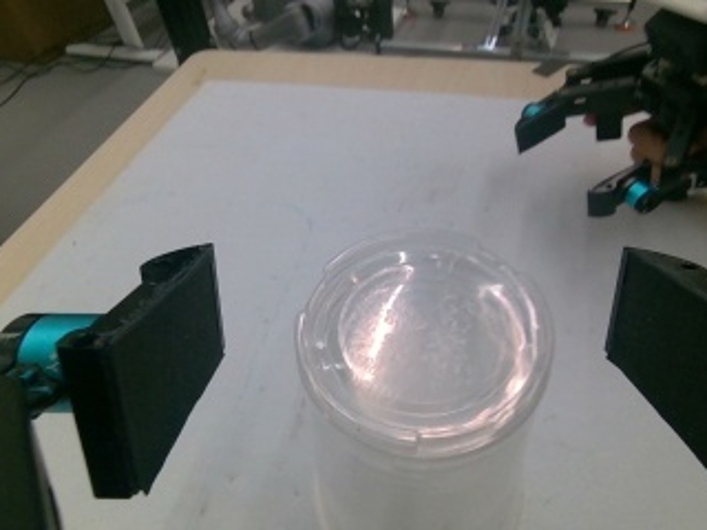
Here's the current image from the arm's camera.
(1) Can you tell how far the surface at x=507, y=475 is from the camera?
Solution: approximately 242 mm
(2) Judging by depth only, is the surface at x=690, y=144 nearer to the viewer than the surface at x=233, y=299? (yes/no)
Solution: yes
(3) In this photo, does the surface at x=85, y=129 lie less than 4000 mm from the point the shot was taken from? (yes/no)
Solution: yes
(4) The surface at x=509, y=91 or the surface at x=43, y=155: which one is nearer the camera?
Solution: the surface at x=509, y=91
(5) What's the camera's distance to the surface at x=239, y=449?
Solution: approximately 267 mm
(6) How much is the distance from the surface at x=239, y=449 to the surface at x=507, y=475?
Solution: approximately 144 mm
